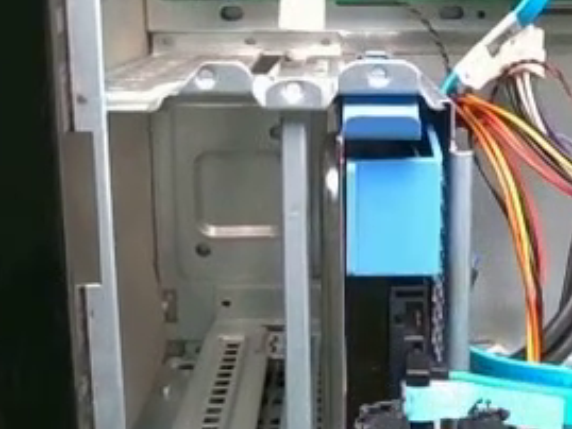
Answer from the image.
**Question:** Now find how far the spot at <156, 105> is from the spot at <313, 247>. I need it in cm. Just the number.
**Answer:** 4.9

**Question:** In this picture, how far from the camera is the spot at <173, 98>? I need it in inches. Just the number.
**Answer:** 7.2

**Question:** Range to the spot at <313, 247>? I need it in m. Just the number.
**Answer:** 0.199

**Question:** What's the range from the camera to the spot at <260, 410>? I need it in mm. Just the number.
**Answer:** 288

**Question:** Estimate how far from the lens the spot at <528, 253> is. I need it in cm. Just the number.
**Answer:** 27.2

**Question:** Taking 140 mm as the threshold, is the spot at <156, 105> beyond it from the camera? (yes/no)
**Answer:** Yes.

